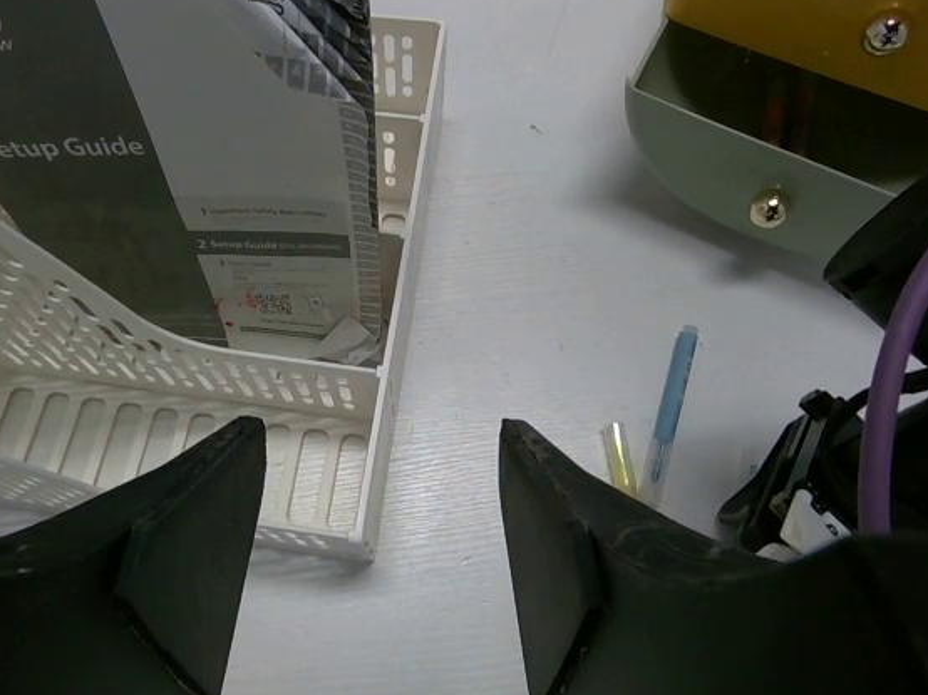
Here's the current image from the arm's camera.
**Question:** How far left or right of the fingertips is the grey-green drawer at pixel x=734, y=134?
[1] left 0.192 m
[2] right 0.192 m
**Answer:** [2]

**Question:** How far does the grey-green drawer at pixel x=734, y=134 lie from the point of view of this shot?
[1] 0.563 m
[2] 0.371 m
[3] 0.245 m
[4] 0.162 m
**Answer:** [2]

